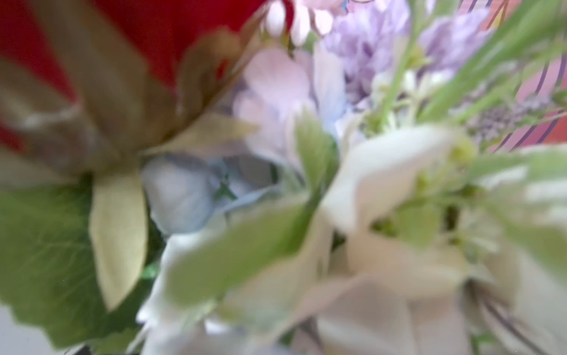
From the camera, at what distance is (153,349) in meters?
0.062

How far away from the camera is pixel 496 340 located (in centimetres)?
6.7

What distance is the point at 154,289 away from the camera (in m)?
0.069

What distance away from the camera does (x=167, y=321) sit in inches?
2.51

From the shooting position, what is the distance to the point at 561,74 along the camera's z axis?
349mm
